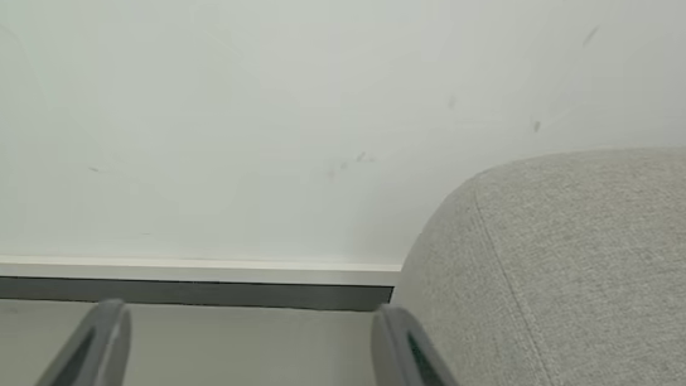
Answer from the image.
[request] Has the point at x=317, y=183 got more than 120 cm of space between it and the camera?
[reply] no
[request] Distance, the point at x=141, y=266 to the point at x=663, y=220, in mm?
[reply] Around 596 mm, point to point.
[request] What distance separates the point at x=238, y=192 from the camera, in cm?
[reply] 72.0 cm.
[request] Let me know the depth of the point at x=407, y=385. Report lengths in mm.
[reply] I'd say 87 mm.
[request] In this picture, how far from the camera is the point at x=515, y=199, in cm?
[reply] 39.6 cm from the camera.
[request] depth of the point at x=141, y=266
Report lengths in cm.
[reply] Around 75.7 cm.
